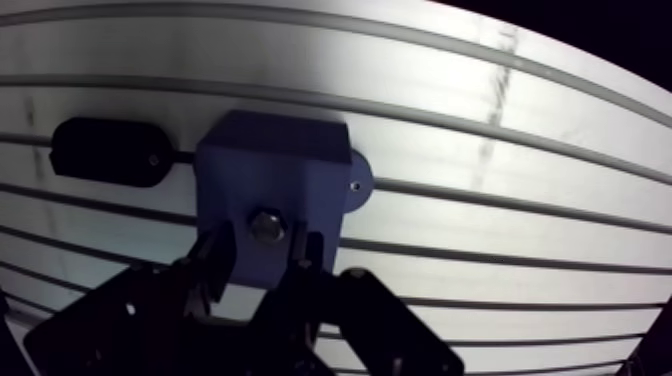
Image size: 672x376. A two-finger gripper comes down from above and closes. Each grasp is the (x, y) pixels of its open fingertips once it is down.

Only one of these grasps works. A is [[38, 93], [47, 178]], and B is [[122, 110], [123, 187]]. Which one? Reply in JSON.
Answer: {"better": "B", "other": "misses"}

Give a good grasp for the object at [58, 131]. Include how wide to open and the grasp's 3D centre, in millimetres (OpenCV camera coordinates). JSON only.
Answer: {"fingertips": [[100, 101], [103, 191]], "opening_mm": 71, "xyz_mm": [-167, -36, 239]}

